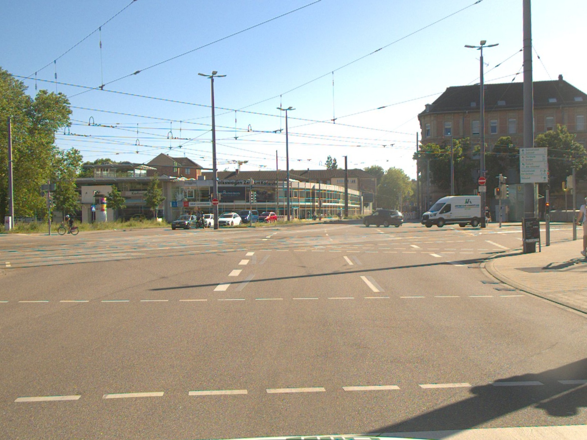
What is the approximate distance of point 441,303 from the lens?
1056 centimetres

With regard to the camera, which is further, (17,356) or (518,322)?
(518,322)

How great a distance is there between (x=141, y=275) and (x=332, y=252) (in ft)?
28.9

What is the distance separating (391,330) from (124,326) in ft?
12.2

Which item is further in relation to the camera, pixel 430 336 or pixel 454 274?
pixel 454 274

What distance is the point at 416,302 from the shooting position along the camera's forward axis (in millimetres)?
10726

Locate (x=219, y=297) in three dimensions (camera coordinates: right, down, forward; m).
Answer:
(-1.43, 1.42, 11.43)

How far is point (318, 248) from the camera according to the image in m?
24.2

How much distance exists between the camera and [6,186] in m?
68.3

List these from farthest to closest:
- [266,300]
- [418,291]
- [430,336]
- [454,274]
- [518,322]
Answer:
[454,274], [418,291], [266,300], [518,322], [430,336]

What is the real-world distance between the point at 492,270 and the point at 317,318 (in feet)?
30.3

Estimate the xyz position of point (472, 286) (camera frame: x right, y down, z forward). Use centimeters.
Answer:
(396, 141, 1304)

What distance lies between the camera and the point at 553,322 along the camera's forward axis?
8.71m

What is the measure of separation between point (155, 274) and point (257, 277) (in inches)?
110

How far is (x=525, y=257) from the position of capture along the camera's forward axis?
19.5 meters

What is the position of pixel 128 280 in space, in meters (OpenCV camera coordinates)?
(-3.93, 1.37, 14.19)

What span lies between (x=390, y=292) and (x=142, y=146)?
26110 mm

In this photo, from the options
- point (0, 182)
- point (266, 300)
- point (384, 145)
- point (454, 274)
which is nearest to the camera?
point (266, 300)

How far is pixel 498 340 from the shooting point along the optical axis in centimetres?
738

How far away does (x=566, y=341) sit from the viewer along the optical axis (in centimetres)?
726

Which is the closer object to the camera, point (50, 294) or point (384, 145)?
point (50, 294)

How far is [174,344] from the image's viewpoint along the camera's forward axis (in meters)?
7.04

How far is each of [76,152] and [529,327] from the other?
259 feet
